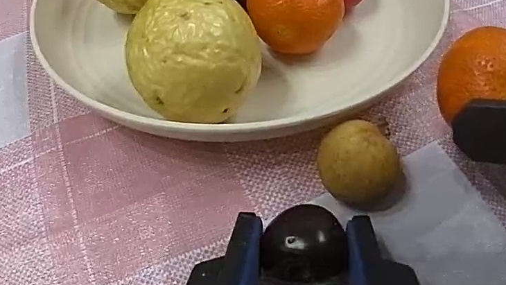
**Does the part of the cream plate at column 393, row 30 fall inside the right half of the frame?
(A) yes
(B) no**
(A)

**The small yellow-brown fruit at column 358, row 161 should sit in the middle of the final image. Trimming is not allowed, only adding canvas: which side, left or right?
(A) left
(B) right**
(B)

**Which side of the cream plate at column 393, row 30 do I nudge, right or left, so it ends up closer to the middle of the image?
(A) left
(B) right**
(B)

